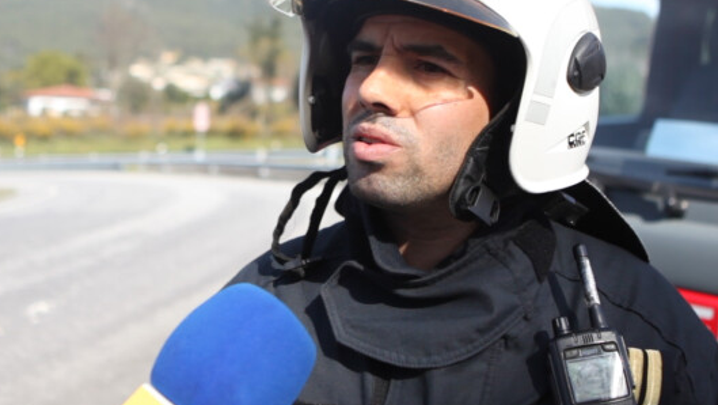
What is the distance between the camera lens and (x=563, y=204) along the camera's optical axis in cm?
190

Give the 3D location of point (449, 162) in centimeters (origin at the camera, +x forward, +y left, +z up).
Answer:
(183, -18, 8)

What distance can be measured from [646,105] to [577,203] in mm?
2021

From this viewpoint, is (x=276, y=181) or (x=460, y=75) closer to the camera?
(x=460, y=75)

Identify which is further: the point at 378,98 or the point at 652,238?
the point at 652,238

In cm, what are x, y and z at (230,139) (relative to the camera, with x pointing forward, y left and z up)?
(5994, 868, 425)

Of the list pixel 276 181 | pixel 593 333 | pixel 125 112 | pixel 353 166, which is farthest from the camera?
pixel 125 112

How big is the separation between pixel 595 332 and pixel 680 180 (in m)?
1.60

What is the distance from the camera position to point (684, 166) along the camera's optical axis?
3034 mm

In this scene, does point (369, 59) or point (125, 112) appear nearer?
point (369, 59)

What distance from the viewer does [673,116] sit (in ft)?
11.3

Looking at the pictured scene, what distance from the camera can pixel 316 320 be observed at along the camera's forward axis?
175 cm

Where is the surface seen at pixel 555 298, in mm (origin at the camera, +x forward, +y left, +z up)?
(1676, -362, -175)

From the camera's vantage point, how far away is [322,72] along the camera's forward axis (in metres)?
2.36

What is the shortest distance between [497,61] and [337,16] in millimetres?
541

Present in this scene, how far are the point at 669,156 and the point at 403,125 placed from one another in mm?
1697

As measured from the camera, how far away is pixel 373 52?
189 cm

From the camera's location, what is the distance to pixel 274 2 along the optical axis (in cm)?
223

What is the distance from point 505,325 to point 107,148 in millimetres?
54598

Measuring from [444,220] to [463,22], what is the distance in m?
0.42

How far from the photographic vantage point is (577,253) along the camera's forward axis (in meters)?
1.70

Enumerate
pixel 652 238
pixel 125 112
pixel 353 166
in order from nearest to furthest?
pixel 353 166 → pixel 652 238 → pixel 125 112

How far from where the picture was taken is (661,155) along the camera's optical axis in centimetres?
320
